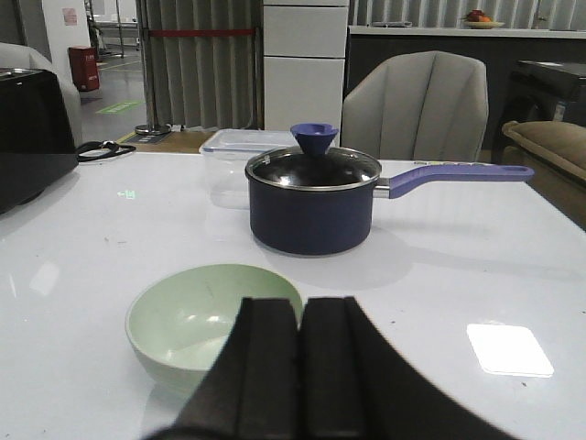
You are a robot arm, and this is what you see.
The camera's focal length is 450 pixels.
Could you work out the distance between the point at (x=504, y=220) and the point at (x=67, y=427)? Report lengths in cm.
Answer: about 59.4 centimeters
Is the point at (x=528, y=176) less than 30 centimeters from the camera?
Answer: no
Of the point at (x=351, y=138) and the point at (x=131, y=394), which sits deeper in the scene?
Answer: the point at (x=351, y=138)
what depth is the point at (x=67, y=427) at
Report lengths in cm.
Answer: about 31.6 centimeters
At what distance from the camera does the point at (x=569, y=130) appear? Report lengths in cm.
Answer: about 143.5 centimeters
